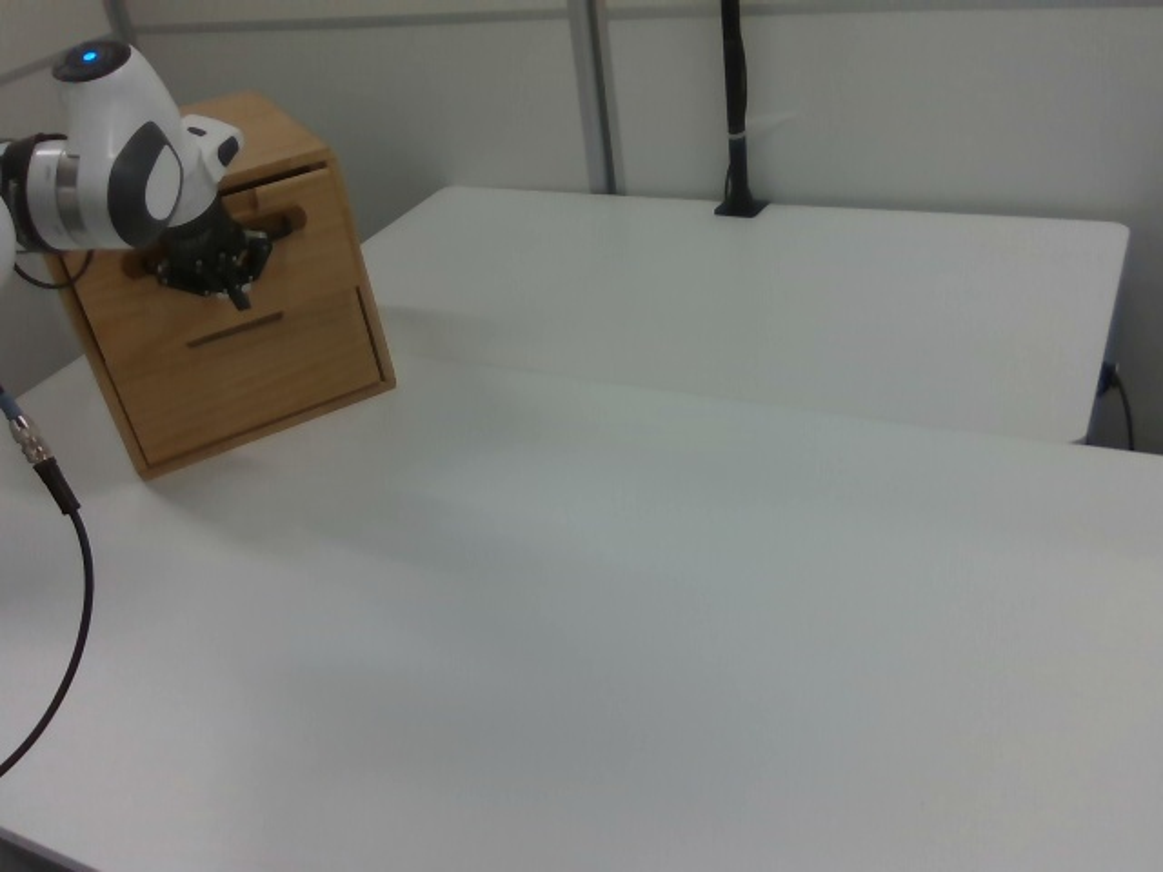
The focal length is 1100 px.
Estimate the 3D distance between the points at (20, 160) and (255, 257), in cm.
28.7
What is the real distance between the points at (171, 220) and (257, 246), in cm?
12.7
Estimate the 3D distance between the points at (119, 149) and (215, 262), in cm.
24.8
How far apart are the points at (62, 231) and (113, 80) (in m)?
0.138
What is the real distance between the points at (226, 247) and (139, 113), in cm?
22.2
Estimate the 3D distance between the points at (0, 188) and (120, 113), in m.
0.120
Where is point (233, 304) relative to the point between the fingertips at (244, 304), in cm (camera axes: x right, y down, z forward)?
-0.8, 0.2, -1.5
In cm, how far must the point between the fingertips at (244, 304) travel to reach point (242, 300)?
2.1
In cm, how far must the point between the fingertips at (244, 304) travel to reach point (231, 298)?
2.4
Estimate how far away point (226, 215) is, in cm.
114.5
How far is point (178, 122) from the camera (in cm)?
103.4
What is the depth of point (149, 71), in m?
0.992
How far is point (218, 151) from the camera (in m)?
1.103
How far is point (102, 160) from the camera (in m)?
0.943
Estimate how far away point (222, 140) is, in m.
1.108
